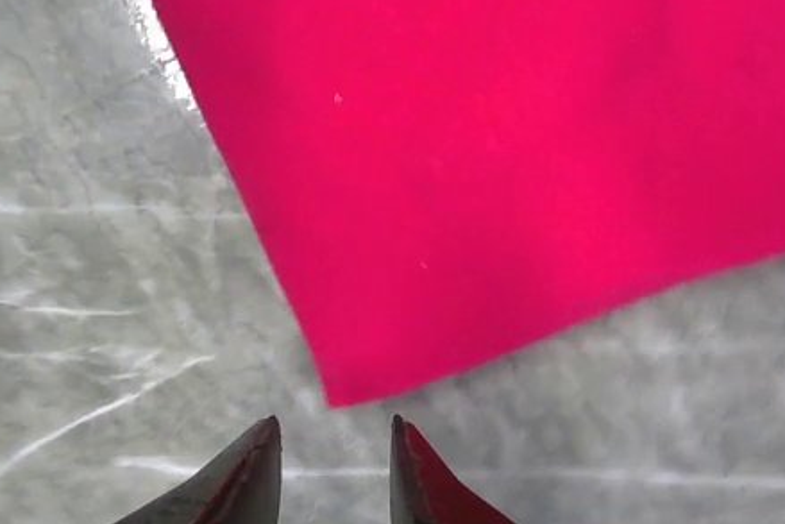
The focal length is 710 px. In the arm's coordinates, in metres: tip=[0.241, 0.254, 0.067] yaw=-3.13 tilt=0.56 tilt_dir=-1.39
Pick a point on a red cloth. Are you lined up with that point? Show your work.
Red cloth: at (492, 131)
Where the gripper would land: (358, 362)
Gap right in the picture ≈ 0.034 m
Gap up in the picture ≈ 0.061 m
Picture right, in the arm's axes = (cos(yaw), sin(yaw)) = (cos(-3.13), sin(-3.13)) = (-1.000, -0.012)
Picture up, in the arm's axes = (-sin(yaw), cos(yaw)) = (0.012, -1.000)
Move = gap right × picture right + gap up × picture up = 0.034 × (-1.000, -0.012) + 0.061 × (0.012, -1.000) = (-0.033, -0.061) m
New position = tip + move = (0.241, 0.254) + (-0.033, -0.061) = (0.208, 0.193) m
Distance to move = √((-0.033)² + (-0.061)²) = 0.069 m
Lined up (within 0.02 m)? 0.069 ≥ 0.02, so no
